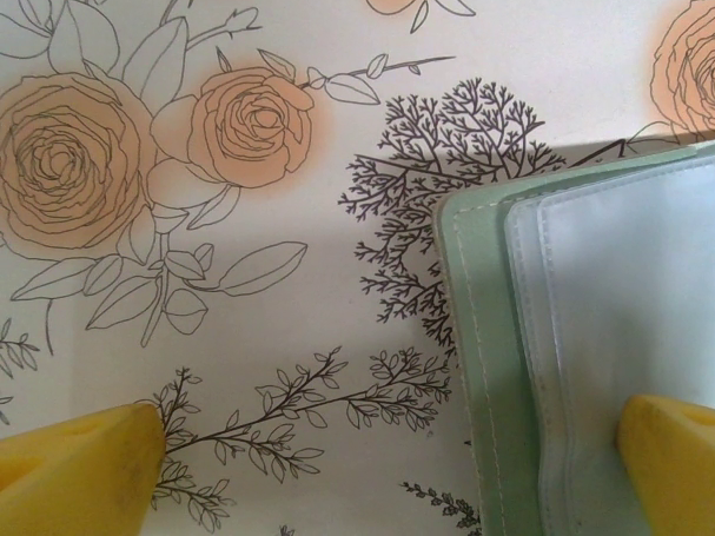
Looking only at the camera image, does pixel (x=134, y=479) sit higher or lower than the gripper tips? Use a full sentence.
In the camera image, pixel (x=134, y=479) appears lower than the gripper tips.
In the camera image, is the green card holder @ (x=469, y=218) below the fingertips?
No.
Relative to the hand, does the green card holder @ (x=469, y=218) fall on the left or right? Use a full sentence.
To bring the tool in line with the green card holder @ (x=469, y=218), nudge it right.
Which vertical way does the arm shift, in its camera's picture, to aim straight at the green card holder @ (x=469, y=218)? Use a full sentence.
In the camera picture, the vertical way to aim at the green card holder @ (x=469, y=218) is up.
